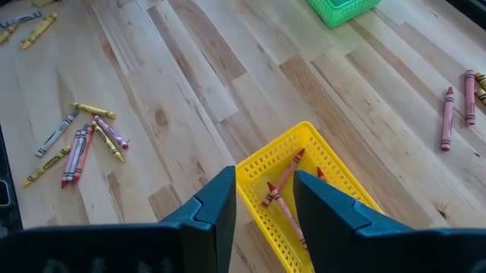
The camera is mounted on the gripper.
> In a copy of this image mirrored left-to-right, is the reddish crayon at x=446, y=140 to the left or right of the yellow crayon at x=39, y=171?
left
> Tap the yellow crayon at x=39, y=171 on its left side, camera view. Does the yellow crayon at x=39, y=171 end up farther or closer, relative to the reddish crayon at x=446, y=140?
closer
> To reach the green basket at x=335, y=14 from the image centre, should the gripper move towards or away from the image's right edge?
towards
